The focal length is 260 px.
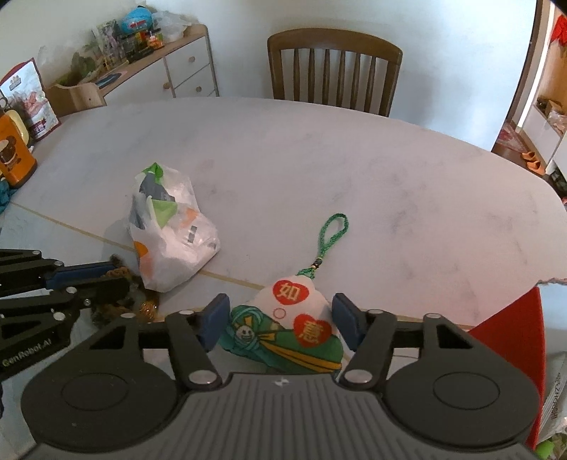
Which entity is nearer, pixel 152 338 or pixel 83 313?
pixel 152 338

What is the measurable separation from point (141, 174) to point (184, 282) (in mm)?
110

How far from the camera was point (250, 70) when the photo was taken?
0.962 meters

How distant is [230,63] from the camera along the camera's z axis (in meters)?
0.945

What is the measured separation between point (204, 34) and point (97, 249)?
102.2cm

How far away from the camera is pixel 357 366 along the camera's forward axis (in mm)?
61

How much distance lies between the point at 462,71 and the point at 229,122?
3.154 ft

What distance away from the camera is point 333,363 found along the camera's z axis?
0.474ft

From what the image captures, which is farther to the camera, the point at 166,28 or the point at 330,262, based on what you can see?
the point at 166,28

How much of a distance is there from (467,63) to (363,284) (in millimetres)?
1044

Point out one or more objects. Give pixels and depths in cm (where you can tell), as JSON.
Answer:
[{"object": "red box", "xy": [514, 340]}, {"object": "orange canister", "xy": [14, 156]}, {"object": "cluttered sideboard", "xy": [142, 71], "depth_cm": 59.5}, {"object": "white table", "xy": [354, 170], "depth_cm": 28.1}]

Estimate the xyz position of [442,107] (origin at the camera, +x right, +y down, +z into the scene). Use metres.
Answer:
(0.661, -0.531, 0.845)

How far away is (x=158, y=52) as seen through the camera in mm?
672

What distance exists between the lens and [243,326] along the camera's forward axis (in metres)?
0.151

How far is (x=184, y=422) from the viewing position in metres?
0.040

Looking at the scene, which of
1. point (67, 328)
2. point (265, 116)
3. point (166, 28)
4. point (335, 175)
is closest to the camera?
point (67, 328)

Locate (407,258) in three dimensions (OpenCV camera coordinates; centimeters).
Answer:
(11.0, 1.9, 21.4)

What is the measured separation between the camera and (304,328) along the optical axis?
0.147m
